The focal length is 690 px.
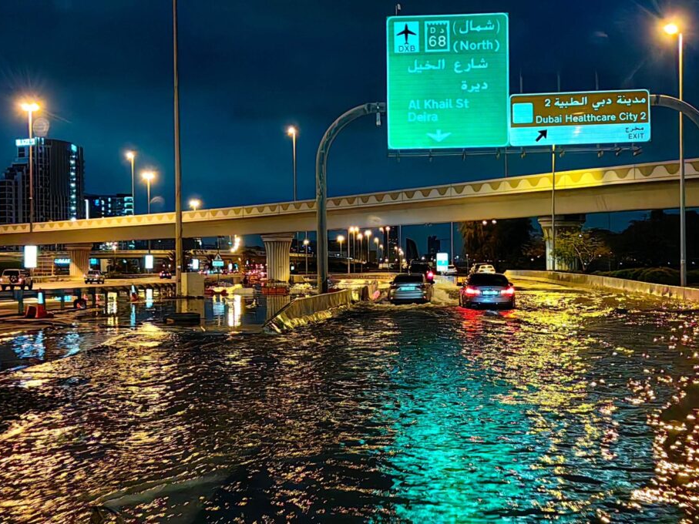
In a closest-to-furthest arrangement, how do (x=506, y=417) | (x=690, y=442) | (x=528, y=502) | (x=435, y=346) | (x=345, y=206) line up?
1. (x=528, y=502)
2. (x=690, y=442)
3. (x=506, y=417)
4. (x=435, y=346)
5. (x=345, y=206)

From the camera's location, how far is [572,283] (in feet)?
183

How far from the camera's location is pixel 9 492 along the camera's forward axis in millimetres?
6169

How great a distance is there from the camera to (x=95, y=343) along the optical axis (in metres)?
18.0

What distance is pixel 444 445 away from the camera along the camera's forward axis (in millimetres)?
7651

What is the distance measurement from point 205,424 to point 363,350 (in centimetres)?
772

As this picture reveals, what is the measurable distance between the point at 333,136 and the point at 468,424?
2028 cm

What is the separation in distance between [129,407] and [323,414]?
2.89 m

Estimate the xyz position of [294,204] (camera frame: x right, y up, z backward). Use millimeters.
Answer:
(-5506, 5770, -69044)

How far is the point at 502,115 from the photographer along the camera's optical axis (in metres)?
27.3

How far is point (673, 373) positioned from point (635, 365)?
103 centimetres

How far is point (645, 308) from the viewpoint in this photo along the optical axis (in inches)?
1160

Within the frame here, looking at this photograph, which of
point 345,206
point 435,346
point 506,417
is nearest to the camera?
point 506,417

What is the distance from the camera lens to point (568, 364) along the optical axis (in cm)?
1355

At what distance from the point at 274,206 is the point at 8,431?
63.2 metres

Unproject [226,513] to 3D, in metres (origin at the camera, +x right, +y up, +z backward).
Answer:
(-0.98, -2.02, -5.50)

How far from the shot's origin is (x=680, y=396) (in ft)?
33.5

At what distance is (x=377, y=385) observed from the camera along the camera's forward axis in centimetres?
1135

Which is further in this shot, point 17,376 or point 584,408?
point 17,376

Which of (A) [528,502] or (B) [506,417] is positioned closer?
(A) [528,502]

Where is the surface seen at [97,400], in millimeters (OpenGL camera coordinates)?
(-3831, -2103, -10392)

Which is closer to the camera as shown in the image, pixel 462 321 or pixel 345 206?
pixel 462 321

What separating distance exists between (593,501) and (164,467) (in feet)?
13.2
